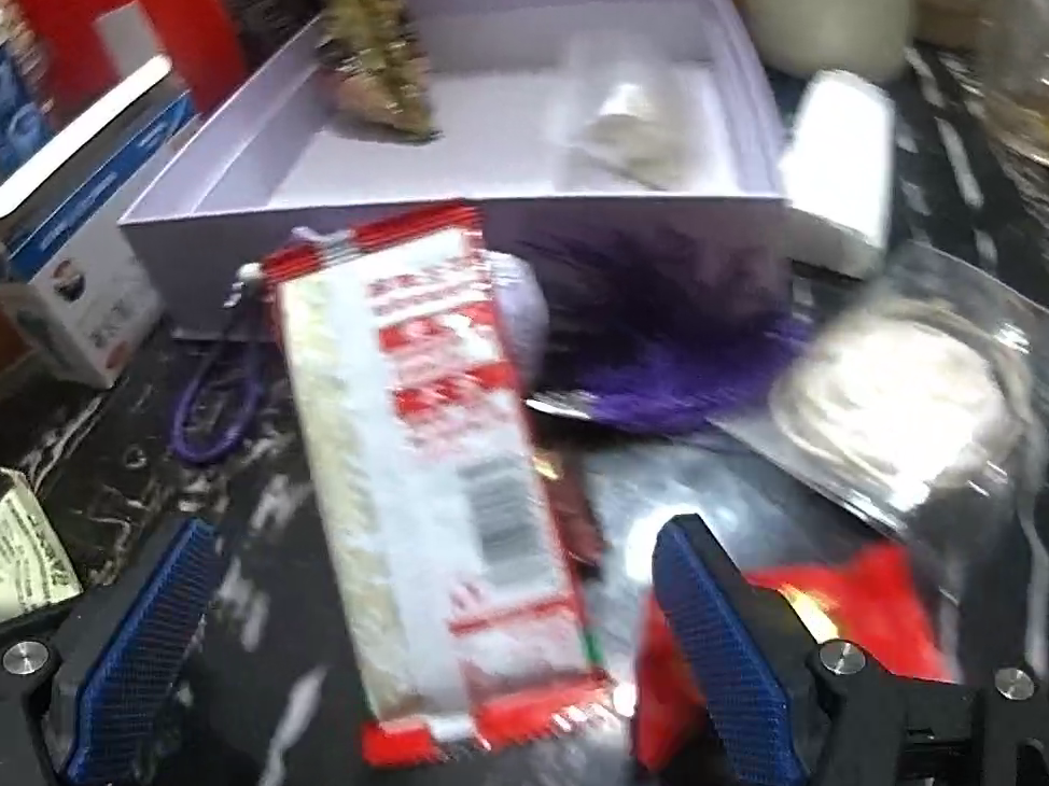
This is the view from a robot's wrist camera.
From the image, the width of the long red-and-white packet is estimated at 52 mm.
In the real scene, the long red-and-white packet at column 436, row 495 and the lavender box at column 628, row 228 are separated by 85 mm, point to point.
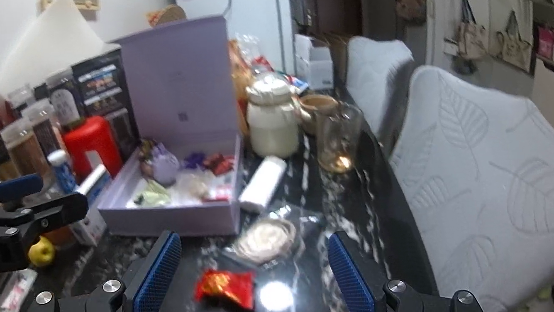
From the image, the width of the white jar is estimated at 100 mm.
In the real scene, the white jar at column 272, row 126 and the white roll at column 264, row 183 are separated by 107 mm, point to point.
